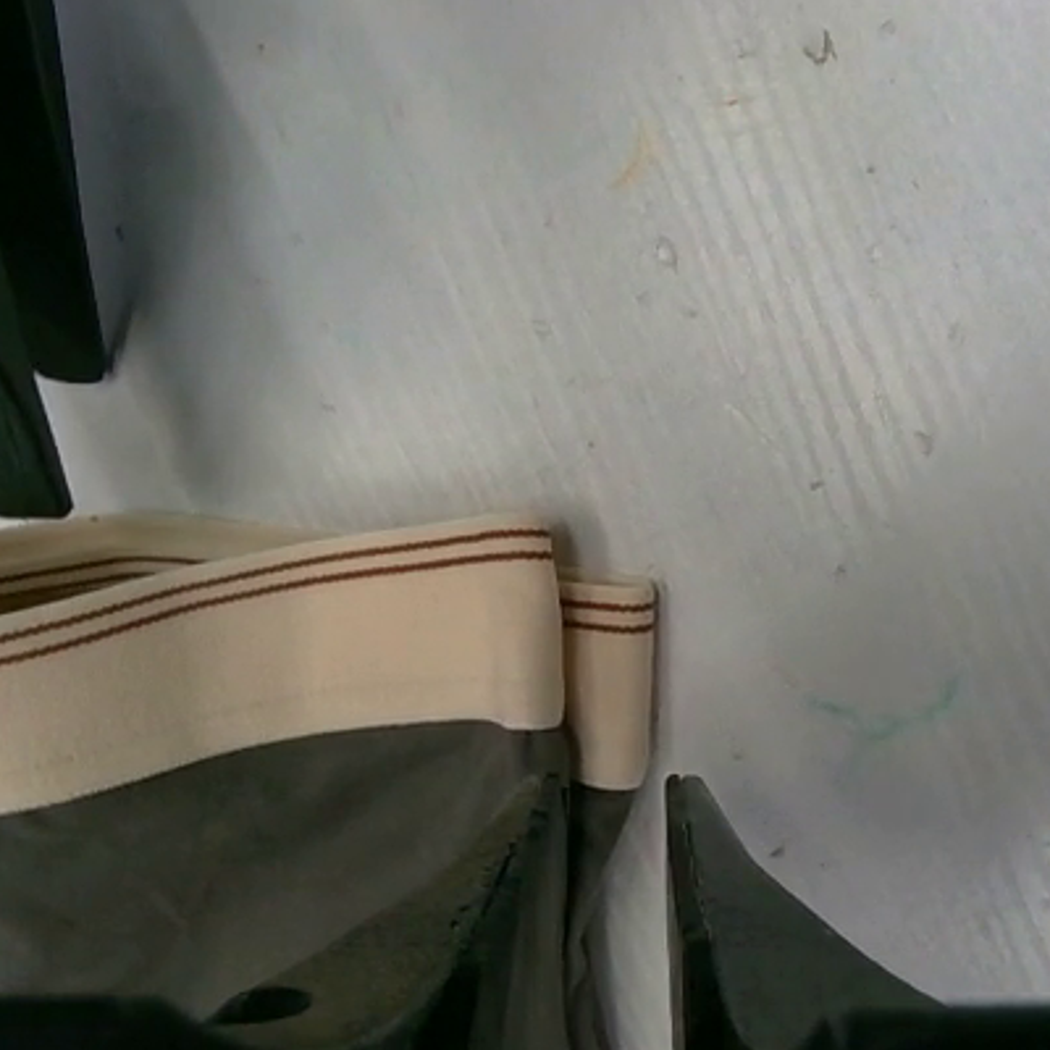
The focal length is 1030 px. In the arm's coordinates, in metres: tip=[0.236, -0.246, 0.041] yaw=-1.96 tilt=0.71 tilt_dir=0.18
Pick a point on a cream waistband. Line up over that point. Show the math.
Cream waistband: pixel (19, 668)
Spot straight below the gripper: (700, 725)
Gap right in the image: about -0.091 m
Gap up in the image: about 0.014 m
Image right, in the arm's axes = (cos(yaw), sin(yaw)) = (cos(-1.96), sin(-1.96)) = (-0.379, -0.925)
Image up, in the arm's axes = (-sin(yaw), cos(yaw)) = (0.925, -0.379)
Move = gap right * image right + gap up * image up = -0.091 * (-0.379, -0.925) + 0.014 * (0.925, -0.379) = (0.047, 0.079) m
Goal = tip + move = (0.236, -0.246) + (0.047, 0.079) = (0.283, -0.167) m
Distance to move = sqrt(0.047^2 + 0.079^2) = 0.092 m
Lined up before moving (within 0.02 m)? 0.092 >= 0.02, so no
